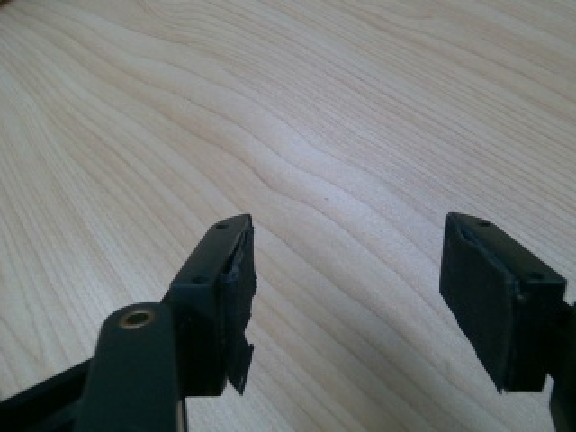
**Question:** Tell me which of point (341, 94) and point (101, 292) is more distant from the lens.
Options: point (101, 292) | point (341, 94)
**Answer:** point (341, 94)

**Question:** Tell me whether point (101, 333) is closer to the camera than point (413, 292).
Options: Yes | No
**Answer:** Yes

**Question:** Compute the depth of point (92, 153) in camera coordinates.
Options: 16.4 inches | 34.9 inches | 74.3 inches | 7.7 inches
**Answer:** 7.7 inches

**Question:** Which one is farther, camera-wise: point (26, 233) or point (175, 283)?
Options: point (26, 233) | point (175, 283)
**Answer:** point (26, 233)

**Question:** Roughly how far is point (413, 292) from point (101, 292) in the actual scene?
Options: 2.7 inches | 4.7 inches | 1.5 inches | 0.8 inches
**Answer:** 4.7 inches

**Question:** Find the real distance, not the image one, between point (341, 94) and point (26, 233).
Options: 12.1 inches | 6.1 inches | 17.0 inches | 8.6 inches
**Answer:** 6.1 inches

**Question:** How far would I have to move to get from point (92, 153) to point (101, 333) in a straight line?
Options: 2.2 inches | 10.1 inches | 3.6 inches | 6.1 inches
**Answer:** 6.1 inches

